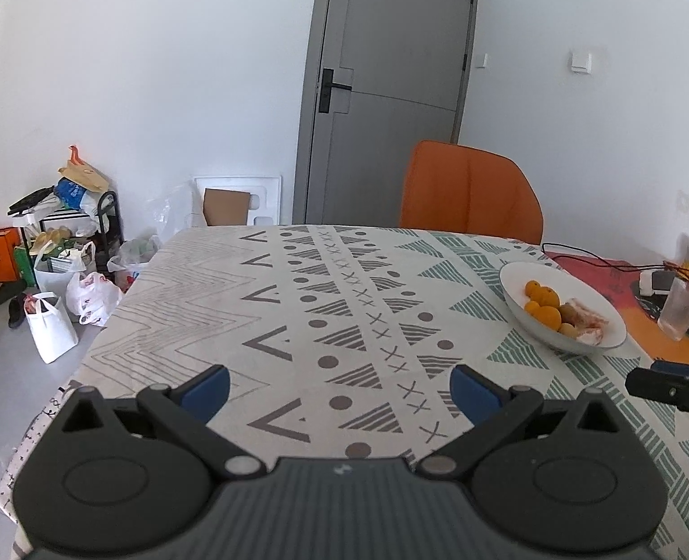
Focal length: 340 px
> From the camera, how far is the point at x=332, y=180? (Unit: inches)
around 67.3 in
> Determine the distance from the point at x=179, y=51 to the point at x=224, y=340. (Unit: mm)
around 1639 mm
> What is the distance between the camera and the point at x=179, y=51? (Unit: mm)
around 1203 mm
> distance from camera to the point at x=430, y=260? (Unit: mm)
around 494 mm
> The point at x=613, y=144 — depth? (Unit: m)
around 0.758 m
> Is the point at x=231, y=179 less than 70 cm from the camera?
no
